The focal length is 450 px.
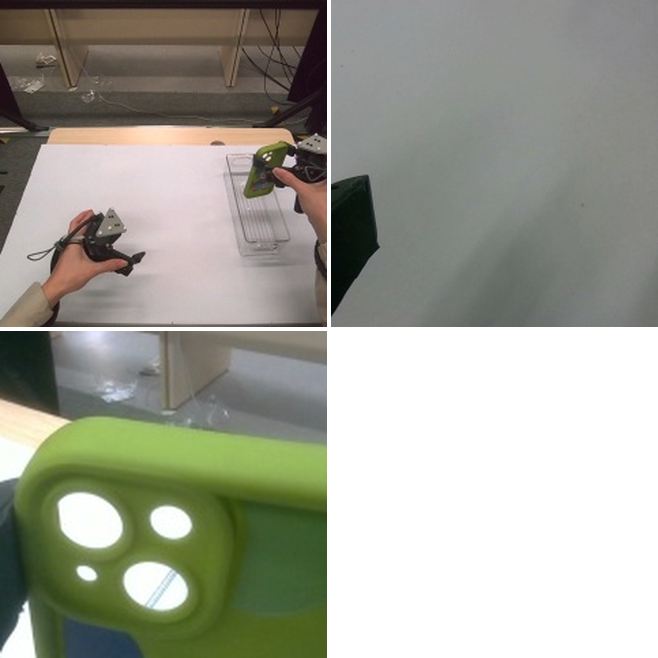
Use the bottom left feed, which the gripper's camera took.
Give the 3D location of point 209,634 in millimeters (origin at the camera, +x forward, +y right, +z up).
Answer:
(89, 9, -28)

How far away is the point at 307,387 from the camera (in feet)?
6.83

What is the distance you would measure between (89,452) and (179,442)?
0.053 ft

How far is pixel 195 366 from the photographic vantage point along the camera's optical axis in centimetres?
194.5

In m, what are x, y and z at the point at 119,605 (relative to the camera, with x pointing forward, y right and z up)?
(0.088, -0.009, -0.022)

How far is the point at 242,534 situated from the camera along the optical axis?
0.259ft

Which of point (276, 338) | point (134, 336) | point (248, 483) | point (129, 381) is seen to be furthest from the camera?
point (134, 336)

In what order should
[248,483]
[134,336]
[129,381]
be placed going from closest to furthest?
[248,483]
[129,381]
[134,336]

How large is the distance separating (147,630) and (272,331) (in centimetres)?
163.1

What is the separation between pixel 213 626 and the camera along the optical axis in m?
0.09

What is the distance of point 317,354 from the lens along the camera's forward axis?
1.52m

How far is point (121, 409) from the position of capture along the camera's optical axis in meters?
1.93

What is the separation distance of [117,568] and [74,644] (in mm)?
23

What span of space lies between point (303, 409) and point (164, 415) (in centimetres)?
60.3

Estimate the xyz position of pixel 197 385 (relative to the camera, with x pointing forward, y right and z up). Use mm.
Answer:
(2014, 154, 502)

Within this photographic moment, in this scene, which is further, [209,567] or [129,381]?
[129,381]

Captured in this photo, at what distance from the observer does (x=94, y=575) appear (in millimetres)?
87

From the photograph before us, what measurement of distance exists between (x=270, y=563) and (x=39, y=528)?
0.141 ft

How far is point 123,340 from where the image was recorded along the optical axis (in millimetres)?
2640

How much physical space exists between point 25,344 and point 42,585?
1523 mm

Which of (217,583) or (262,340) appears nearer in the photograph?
(217,583)

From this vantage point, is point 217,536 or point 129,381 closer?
point 217,536

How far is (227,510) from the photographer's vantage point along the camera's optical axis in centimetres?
7.7
